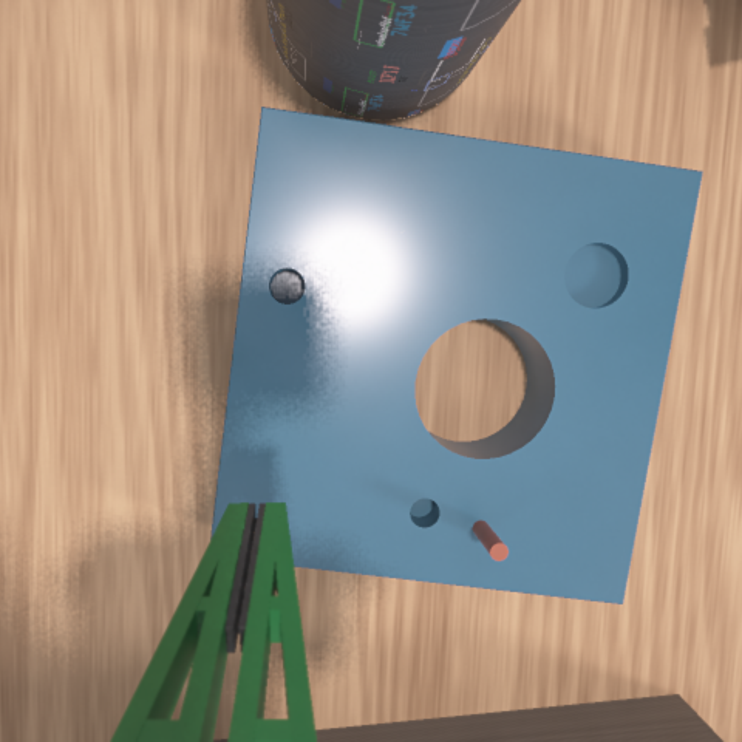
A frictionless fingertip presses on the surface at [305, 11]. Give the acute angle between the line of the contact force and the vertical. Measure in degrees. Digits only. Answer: 90
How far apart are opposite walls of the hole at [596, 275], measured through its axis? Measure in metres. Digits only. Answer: 0.02
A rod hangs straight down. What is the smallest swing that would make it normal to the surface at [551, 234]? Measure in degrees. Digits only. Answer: 0
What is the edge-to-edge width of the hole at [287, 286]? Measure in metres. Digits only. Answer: 0.01
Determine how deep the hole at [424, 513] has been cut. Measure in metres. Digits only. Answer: 0.01
